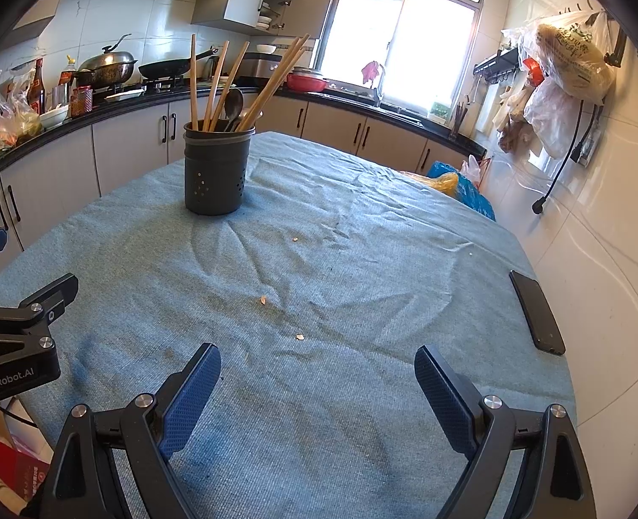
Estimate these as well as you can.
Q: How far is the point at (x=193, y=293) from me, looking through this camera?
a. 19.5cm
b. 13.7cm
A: a
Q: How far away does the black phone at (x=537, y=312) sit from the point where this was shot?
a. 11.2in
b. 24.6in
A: a
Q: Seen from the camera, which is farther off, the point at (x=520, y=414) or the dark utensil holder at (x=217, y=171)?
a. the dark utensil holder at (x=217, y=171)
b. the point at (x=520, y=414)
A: a
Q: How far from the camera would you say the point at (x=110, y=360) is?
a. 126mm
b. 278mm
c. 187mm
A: a
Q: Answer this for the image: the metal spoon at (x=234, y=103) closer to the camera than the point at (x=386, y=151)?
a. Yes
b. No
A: a
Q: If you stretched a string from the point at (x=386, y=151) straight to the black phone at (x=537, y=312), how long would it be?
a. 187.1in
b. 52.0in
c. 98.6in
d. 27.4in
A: b
